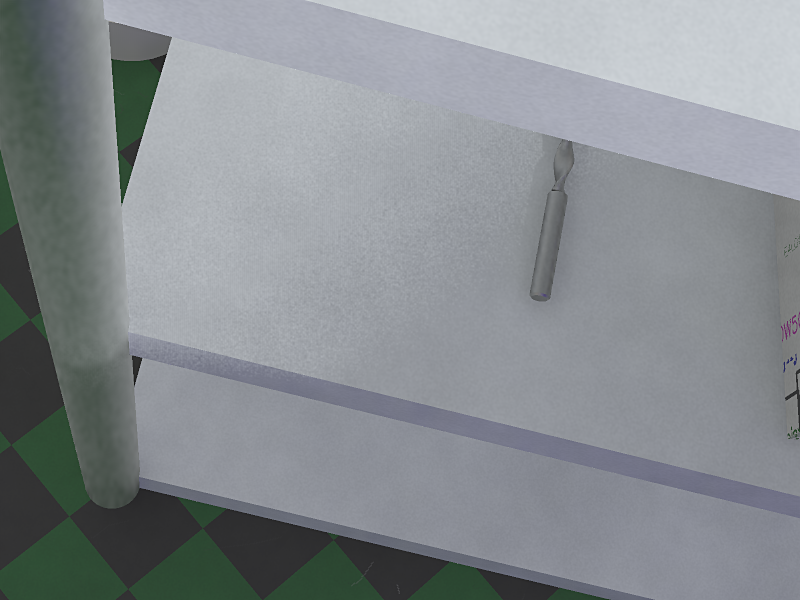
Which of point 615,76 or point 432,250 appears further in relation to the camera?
point 432,250

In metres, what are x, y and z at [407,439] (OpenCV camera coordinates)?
(0.002, 0.045, 0.487)

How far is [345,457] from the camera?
48.2cm

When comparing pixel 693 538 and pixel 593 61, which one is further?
pixel 693 538

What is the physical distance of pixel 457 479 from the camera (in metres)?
0.486

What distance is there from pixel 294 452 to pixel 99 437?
103mm

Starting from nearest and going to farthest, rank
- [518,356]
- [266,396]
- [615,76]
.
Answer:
[615,76]
[518,356]
[266,396]

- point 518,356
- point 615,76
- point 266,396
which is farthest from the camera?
point 266,396

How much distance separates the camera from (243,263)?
1.091 feet

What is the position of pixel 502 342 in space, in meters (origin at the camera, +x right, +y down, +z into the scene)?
(0.023, 0.010, 0.336)

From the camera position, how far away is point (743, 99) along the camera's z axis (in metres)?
0.183

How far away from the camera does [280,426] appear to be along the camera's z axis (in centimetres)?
48.2

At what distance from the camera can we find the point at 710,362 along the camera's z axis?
342 mm

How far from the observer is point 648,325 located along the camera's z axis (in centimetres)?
34.2

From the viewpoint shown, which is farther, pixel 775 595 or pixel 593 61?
pixel 775 595

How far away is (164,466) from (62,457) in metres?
0.038

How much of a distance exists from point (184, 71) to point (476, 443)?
192mm

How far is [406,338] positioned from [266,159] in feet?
0.172

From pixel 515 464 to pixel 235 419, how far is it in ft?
0.304

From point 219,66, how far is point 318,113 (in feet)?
0.083

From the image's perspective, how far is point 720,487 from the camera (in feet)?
1.120

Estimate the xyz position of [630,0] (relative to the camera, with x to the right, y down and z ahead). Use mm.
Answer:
(29, -37, 185)

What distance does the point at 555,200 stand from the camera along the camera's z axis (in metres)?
0.344
